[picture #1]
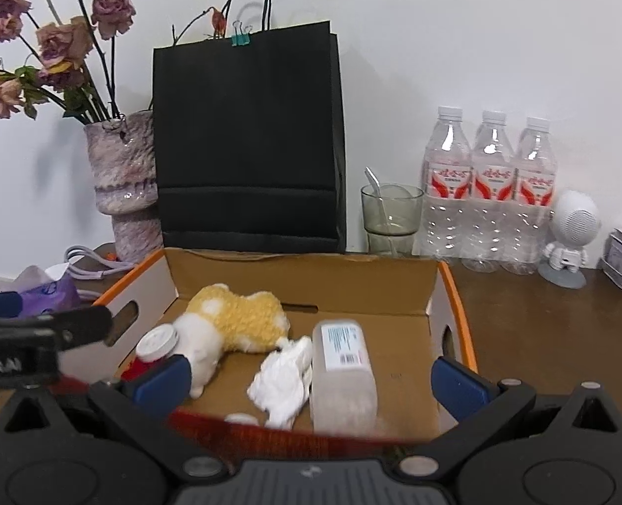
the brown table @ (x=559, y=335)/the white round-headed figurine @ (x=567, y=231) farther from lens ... The white round-headed figurine
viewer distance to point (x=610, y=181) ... 17.0 inches
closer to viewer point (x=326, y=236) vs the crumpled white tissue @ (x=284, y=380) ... The crumpled white tissue @ (x=284, y=380)
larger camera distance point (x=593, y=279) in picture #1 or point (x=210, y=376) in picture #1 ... Point (x=593, y=279) in picture #1
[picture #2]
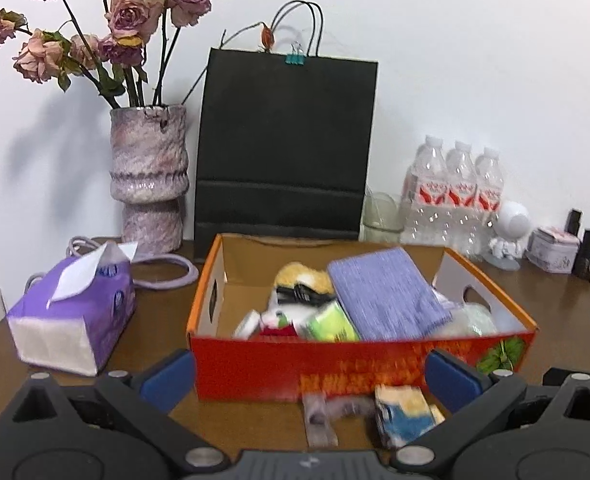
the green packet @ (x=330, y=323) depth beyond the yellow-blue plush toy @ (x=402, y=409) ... 2.5 inches
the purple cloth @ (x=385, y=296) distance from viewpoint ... 14.3 inches
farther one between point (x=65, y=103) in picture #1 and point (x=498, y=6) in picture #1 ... Point (x=65, y=103) in picture #1
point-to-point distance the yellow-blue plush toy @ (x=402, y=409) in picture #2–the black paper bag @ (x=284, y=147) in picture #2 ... 15.2 inches
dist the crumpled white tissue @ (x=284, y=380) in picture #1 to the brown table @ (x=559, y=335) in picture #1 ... 12.5 inches
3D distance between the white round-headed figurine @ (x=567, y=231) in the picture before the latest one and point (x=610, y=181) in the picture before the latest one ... 5.7 inches
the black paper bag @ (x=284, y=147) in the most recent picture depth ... 20.3 inches
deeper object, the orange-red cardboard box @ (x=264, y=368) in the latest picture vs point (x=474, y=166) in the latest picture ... Point (x=474, y=166) in the latest picture
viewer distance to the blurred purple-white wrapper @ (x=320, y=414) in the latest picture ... 10.6 inches
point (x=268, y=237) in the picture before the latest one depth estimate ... 18.8 inches
